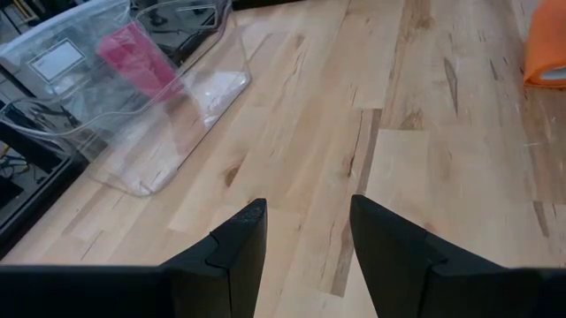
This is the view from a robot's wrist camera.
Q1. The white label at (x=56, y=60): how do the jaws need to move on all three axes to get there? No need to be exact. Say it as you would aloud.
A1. Left twenty-seven centimetres; up five centimetres; forward twenty-five centimetres.

